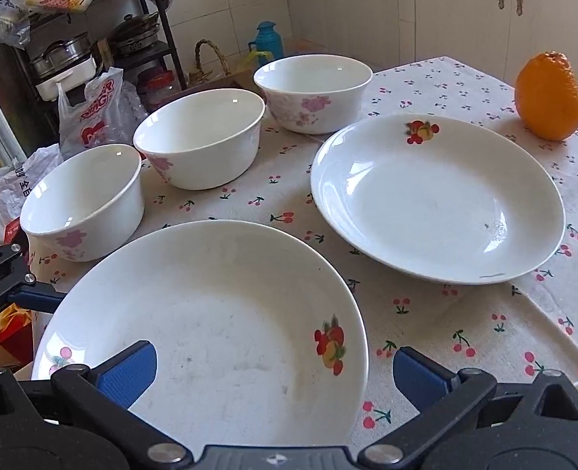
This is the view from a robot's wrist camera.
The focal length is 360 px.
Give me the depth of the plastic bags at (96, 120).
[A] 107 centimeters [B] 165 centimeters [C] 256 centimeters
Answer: A
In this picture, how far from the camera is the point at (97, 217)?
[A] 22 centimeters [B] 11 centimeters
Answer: A
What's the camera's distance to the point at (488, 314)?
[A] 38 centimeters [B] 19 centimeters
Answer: B
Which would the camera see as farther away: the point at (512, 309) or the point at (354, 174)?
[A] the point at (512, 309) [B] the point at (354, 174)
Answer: B
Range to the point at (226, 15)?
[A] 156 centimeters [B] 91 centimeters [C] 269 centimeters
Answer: A
